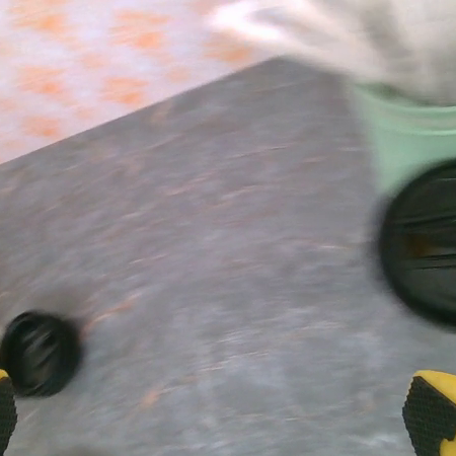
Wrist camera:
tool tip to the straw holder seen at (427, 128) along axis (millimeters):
126
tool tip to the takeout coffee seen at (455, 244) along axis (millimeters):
98
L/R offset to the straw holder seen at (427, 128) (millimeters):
right: 106
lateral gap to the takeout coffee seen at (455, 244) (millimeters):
right: 117
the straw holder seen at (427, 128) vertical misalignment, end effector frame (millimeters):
up: 38
